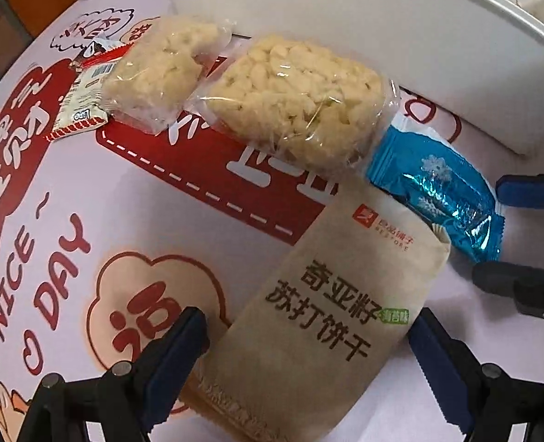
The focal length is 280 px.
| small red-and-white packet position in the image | (84, 103) |
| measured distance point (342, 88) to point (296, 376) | 12 cm |
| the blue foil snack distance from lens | 10 cm |
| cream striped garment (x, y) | No cream striped garment visible |
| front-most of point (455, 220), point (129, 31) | Point (455, 220) |
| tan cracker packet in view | Y |
